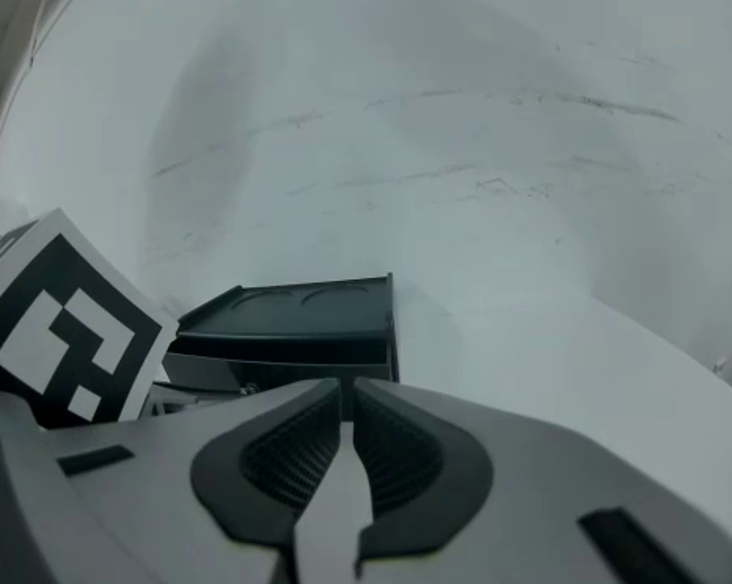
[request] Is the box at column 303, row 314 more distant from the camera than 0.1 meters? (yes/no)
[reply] yes
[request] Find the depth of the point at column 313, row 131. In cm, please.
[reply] Around 27.1 centimeters.
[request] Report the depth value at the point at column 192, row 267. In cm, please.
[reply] 35.9 centimeters from the camera.
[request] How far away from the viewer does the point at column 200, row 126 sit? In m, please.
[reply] About 0.273 meters from the camera.
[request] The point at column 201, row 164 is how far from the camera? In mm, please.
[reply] 295 millimeters.
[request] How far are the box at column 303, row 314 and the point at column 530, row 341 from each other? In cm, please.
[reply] The distance is about 34.2 centimeters.
